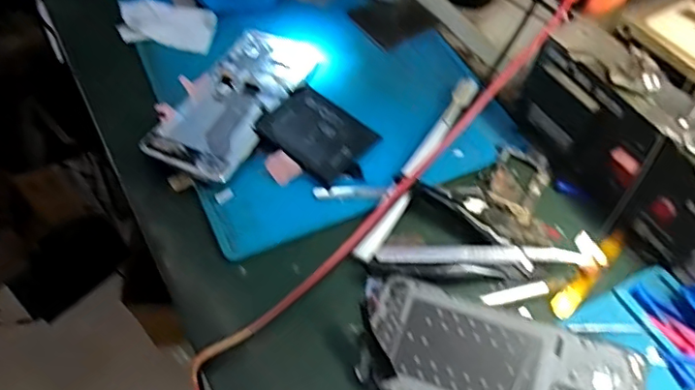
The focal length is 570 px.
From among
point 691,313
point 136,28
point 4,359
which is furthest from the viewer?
point 4,359

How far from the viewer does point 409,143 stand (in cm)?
44.1

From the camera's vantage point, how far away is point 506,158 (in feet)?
1.403

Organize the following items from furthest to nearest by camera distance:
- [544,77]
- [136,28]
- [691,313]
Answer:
[136,28], [544,77], [691,313]

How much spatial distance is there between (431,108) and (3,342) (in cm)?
104.9

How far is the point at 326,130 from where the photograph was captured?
16.85 inches

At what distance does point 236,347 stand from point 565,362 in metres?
0.193

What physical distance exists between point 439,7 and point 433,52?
0.071 meters

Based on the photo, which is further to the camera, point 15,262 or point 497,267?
point 15,262

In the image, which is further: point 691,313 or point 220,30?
point 220,30

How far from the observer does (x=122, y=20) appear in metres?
0.491

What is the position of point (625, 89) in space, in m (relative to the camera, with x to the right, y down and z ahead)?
(0.170, -0.064, 0.354)

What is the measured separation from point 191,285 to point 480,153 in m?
0.232

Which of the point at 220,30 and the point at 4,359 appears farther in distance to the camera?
the point at 4,359

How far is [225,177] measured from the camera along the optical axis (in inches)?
15.77

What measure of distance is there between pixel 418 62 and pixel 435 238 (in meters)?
0.172

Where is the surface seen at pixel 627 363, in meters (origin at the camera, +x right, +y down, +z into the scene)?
(0.163, 0.098, 0.327)

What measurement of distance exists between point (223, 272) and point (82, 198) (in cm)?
88.5

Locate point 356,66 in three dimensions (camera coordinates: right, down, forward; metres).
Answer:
(0.007, -0.107, 0.481)

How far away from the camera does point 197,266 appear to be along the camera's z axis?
37.4 cm

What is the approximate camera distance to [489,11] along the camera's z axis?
1.664 ft

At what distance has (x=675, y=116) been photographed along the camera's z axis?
0.341m

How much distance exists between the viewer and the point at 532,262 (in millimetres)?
374
